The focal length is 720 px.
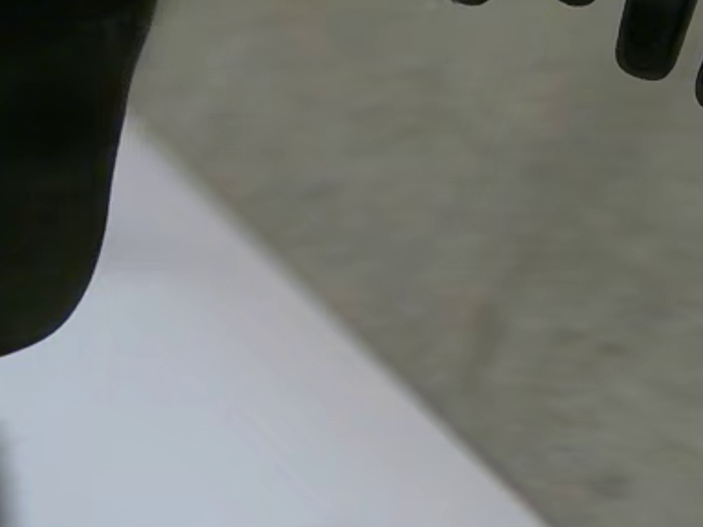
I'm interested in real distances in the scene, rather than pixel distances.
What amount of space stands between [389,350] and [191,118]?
1.268ft

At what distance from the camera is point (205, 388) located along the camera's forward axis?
559 mm

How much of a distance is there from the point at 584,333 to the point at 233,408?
1.042 ft

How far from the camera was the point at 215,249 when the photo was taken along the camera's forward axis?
762 millimetres

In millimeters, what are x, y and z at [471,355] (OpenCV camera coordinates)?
(118, 91, 703)

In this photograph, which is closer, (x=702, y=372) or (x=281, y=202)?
(x=702, y=372)

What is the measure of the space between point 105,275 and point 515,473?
408mm

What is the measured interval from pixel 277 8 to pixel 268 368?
440 millimetres

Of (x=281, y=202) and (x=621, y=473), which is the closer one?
(x=621, y=473)

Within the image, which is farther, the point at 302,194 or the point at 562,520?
the point at 302,194

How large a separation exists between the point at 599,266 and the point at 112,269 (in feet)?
1.398

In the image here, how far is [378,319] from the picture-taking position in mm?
758

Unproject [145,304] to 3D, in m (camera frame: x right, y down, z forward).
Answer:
(-0.167, 0.034, 0.614)

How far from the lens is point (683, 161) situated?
60.6 centimetres

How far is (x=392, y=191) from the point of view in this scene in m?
0.755

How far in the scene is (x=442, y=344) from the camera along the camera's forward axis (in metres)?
0.720

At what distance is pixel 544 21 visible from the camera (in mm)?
676

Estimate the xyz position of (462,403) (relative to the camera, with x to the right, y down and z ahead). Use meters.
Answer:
(0.110, 0.138, 0.706)

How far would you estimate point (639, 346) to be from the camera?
0.619 metres

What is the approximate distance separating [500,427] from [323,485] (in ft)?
0.727

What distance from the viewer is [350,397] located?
2.168ft
